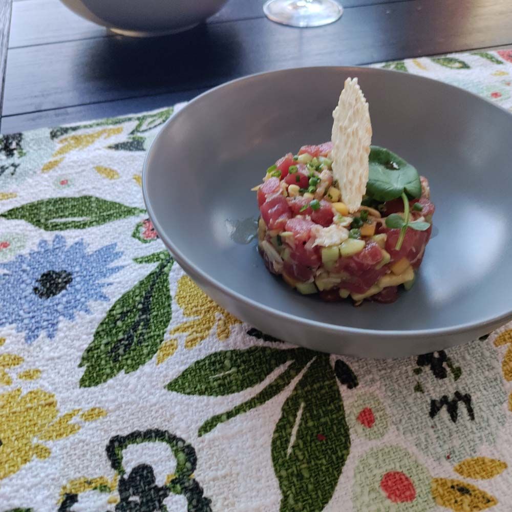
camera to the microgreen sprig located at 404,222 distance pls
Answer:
Somewhere near 407 mm.
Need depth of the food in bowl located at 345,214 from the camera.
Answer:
Looks like 417 mm.
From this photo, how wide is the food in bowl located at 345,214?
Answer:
I'd say 90 mm.
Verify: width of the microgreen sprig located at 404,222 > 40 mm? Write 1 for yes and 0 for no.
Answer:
0
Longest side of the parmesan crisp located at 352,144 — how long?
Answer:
It comes to about 69 mm.
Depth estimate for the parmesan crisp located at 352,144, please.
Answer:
The depth is 408 mm.
